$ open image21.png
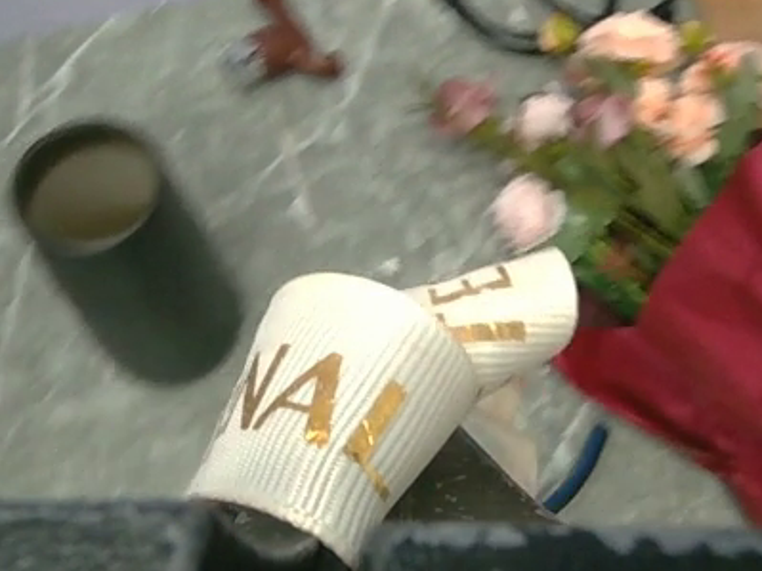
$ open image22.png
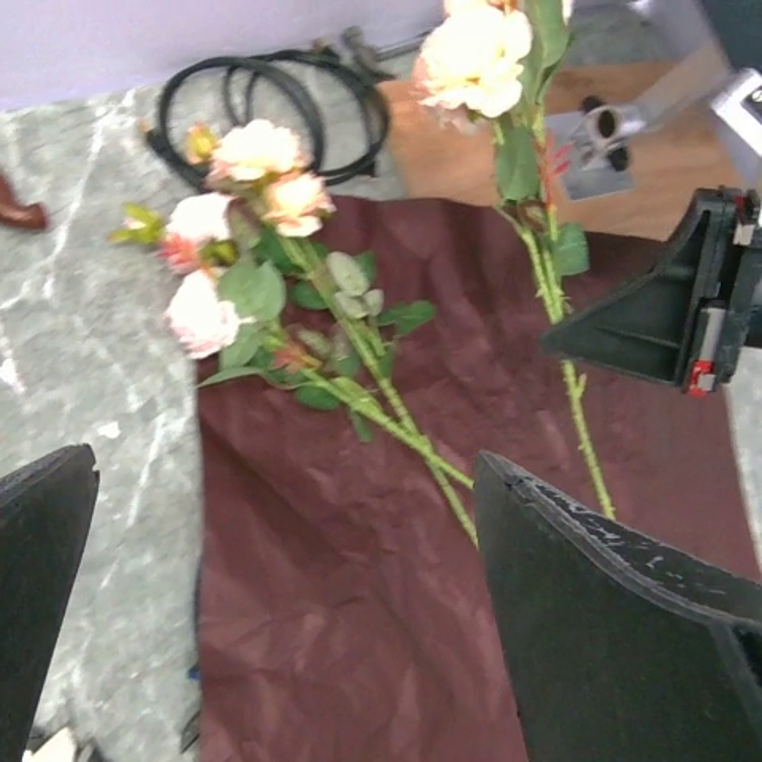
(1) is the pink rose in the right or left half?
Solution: left
